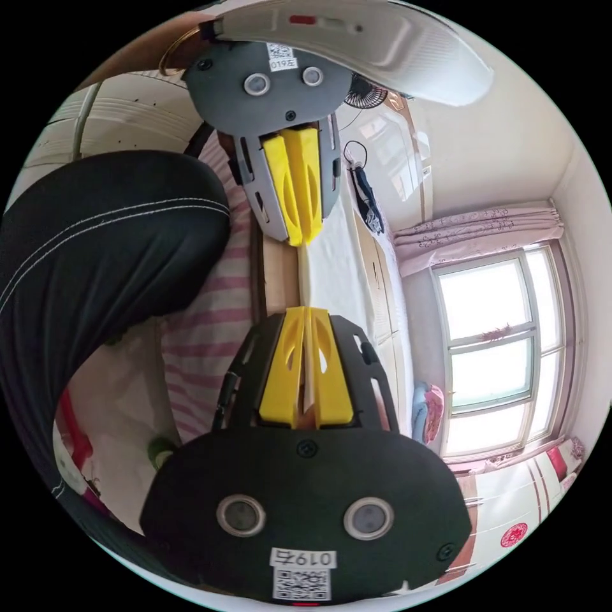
From the camera, how far is pixel (435,342) in meters?
approx. 2.5 m
Can you tell how far pixel (455,317) is from the camera in meters?
approx. 2.5 m
What's the camera depth reading for pixel (366,245) in meters?
approx. 0.9 m
Could you tell me how far apart pixel (385,289) and pixel (407,264) really are in meters?
approx. 1.9 m
Checking: how far is pixel (407,264) from my camera right now in meters?
approx. 2.6 m
Under 1 m from the camera, pixel (449,274)? Reply YES or NO.
NO
checking depth order, pixel (451,273) or pixel (385,289) nearer the camera?
pixel (385,289)
Now find how far pixel (435,342) is from pixel (449,274). Measure in meters.
approx. 1.2 m
